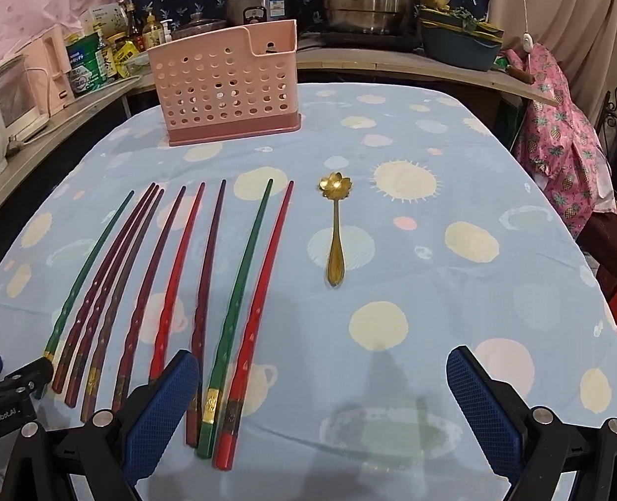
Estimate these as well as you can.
In the depth comparison of the spot at pixel <463, 274> and the spot at pixel <106, 206>, the closer one is the spot at pixel <463, 274>.
Between the spot at pixel <545, 378> and the spot at pixel <119, 61>, the one lying at greater depth is the spot at pixel <119, 61>.
A string stretched from the spot at pixel <545, 378> to the spot at pixel <119, 61> would measure 1288 mm.
The distance between the lens and the spot at pixel <516, 55> is 750 mm.
Between the spot at pixel <516, 55> and the spot at pixel <262, 322>, the distance is 1224 mm.
The real-world distance between the spot at pixel <106, 206> and the spot at pixel <167, 109> is approximately 153 mm.
